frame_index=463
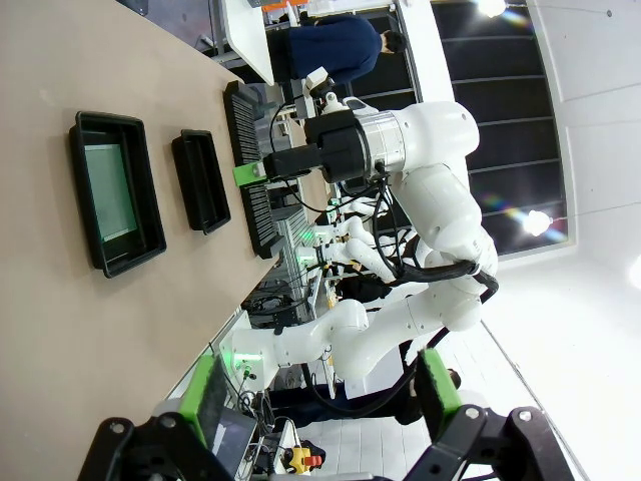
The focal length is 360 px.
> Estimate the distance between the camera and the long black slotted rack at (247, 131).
99.0 cm
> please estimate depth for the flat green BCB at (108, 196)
40.0 cm
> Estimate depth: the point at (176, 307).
53.0 cm
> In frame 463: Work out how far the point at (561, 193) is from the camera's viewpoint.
458.3 cm
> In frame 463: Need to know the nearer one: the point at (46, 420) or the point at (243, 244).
The point at (46, 420)
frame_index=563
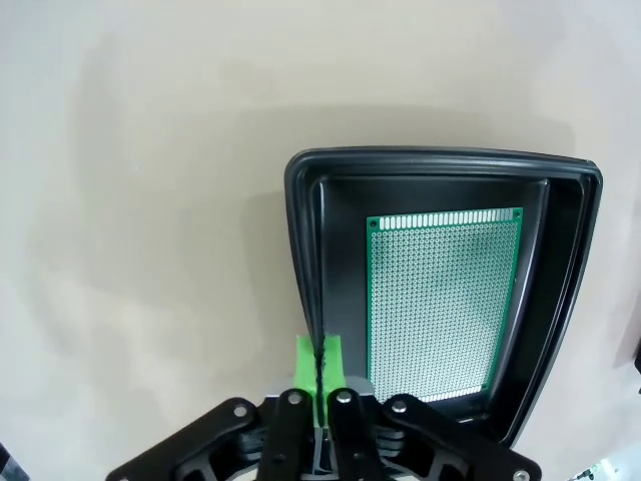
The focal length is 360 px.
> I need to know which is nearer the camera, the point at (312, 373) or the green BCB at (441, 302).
The point at (312, 373)
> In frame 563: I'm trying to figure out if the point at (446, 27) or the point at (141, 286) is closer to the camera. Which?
The point at (446, 27)
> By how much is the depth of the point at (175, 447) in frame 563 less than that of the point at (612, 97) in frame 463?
284.8 cm
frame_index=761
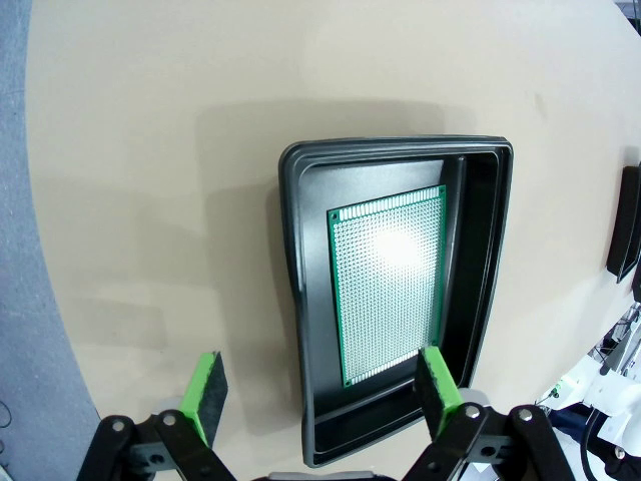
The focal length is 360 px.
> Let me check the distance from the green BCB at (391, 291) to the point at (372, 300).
1.4 cm
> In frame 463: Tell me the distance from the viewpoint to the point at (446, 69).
440.4 cm
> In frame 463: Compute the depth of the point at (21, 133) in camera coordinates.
25.7 cm
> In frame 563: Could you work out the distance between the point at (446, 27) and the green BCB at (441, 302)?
13.1 cm
